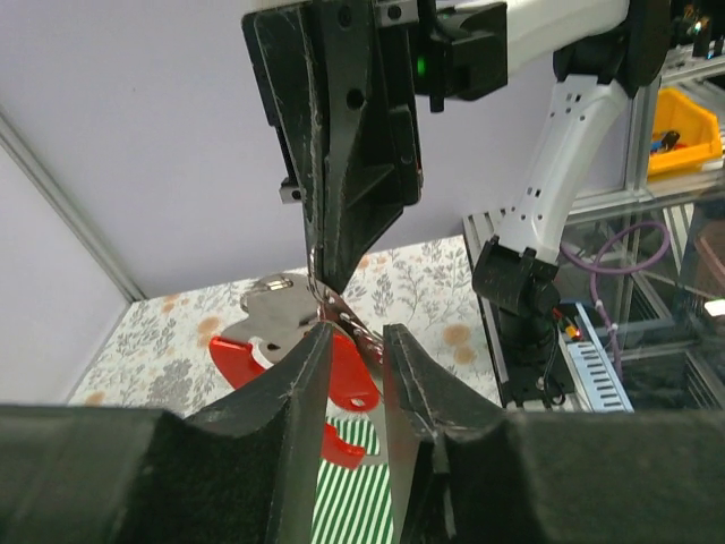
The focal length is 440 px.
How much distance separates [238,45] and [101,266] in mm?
552

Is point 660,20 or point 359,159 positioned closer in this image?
point 359,159

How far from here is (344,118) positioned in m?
0.18

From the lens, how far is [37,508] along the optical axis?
29mm

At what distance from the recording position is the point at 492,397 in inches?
20.94

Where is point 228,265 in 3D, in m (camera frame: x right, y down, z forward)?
(-0.292, -0.026, 0.939)

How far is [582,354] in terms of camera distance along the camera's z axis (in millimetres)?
542

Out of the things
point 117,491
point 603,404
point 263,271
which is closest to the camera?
point 117,491

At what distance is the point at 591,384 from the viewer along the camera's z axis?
508 mm

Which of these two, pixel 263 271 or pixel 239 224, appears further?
pixel 263 271

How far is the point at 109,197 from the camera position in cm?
84.6

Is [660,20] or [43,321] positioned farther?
[43,321]

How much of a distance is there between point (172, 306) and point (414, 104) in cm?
80.2

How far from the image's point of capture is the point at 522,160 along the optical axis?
77.4 centimetres

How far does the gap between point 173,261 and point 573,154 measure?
796 mm

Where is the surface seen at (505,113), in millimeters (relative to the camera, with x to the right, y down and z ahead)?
(232, -270, 723)

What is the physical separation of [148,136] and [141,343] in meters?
0.38

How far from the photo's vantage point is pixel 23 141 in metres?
0.78

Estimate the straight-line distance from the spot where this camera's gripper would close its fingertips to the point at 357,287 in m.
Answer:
0.62

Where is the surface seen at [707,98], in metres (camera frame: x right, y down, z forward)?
(0.723, -0.380, 0.920)

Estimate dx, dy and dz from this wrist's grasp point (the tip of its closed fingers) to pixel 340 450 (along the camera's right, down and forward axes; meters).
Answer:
(-0.009, 0.067, 0.068)

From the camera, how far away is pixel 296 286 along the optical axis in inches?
6.71

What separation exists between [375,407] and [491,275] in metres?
0.35

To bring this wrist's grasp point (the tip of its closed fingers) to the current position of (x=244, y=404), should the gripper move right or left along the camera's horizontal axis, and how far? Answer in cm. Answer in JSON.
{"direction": "left", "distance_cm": 1.8}

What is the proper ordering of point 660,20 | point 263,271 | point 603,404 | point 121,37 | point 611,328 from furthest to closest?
1. point 263,271
2. point 121,37
3. point 611,328
4. point 603,404
5. point 660,20

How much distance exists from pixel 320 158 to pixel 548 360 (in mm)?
452

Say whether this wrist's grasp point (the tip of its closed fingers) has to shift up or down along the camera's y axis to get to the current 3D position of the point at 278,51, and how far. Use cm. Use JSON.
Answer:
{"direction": "up", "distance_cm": 11.4}
